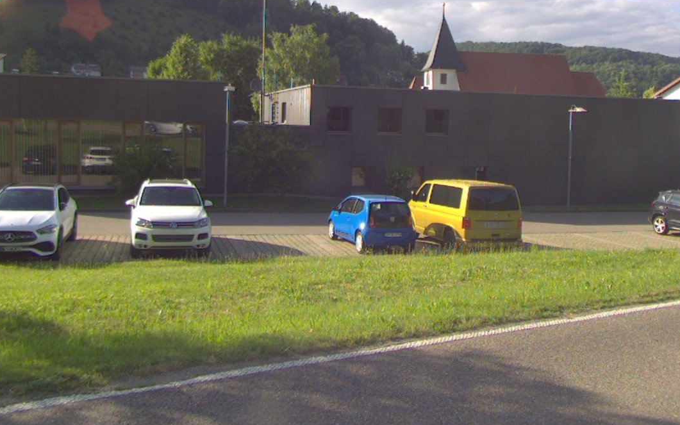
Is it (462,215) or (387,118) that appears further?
(387,118)

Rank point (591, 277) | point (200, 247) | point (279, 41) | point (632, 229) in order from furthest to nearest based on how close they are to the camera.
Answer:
point (279, 41) > point (632, 229) > point (200, 247) > point (591, 277)

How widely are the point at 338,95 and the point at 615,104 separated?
52.1 ft

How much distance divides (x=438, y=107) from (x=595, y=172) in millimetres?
9399

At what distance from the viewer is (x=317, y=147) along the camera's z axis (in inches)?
1101

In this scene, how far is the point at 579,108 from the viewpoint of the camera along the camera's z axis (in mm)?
33331

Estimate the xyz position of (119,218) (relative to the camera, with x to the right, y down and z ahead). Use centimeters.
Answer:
(-733, 19, 2116)

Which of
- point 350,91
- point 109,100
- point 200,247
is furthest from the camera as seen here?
point 350,91

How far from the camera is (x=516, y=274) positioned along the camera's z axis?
942 centimetres

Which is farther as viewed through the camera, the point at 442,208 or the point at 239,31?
the point at 239,31

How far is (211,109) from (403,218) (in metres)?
13.7

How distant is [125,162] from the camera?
25274 mm

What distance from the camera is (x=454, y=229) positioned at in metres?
17.2

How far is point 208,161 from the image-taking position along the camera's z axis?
2825 cm

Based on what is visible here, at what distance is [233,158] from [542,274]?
21174mm

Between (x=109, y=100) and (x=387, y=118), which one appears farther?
(x=387, y=118)

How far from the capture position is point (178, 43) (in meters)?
55.0

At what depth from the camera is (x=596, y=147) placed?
34.0 meters

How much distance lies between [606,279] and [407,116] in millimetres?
23460

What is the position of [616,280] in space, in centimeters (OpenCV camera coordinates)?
(334, 78, 772)

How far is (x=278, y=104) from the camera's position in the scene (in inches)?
1405

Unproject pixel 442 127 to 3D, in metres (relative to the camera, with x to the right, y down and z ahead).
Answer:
(5.15, -4.09, 31.32)

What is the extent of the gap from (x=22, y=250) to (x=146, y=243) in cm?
284
